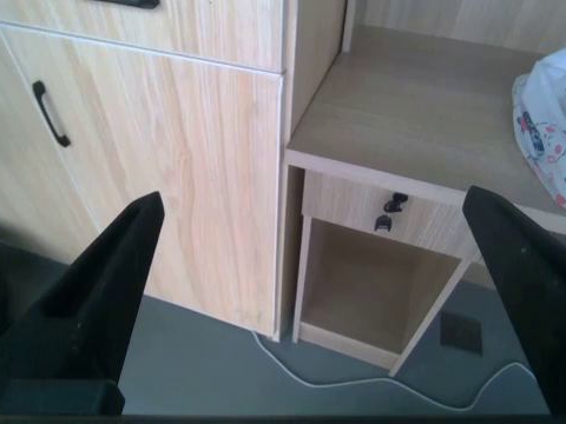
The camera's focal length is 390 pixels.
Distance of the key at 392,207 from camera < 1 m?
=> yep
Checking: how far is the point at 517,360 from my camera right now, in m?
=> 1.021 m
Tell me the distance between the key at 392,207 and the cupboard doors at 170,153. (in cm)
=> 35.0 cm
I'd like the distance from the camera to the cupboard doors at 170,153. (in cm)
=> 61.4 cm
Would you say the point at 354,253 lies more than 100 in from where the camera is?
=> nope
